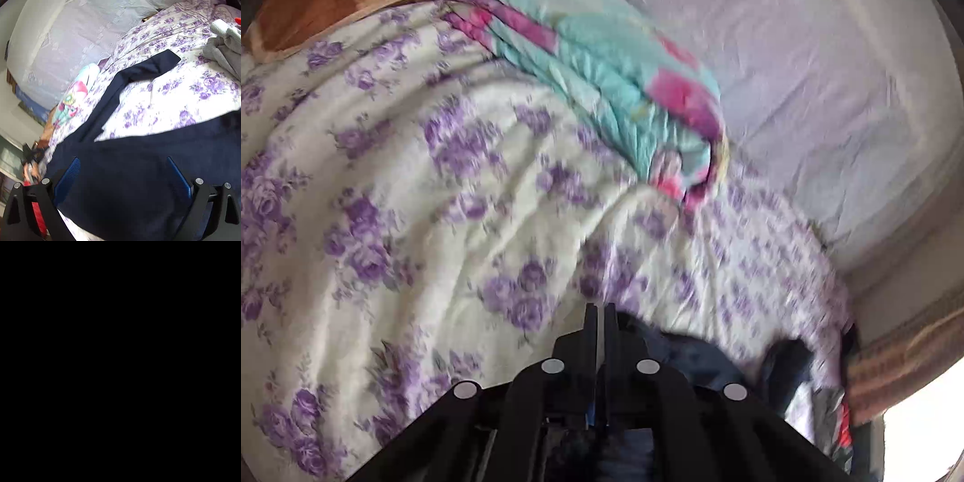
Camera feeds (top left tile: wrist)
[request] What's the camera's distance to the surface at <116, 49>? Report lengths in metres. Round it.
[reply] Roughly 0.61 m from the viewpoint.
[request] Measure how far the surface at <193, 80> and the surface at <116, 49> are from each other. Report lengths in metres. Round it.
[reply] It's about 0.58 m.
[request] camera distance: the surface at <169, 209> less than the surface at <115, 79>?
[reply] yes
[request] What is the true 3D distance from the surface at <94, 168> to the surface at <169, 209>? Report lengths in metres. Round it.
[reply] Best guess: 0.16 m.
[request] Using depth, how far is the surface at <98, 179> from the surface at <209, 171>? Report lengths in metres. Round it.
[reply] They're about 0.18 m apart.
[request] what is distance of the surface at <98, 179> to the camera
Report lengths in metres. Round it.
[reply] That's 0.19 m.
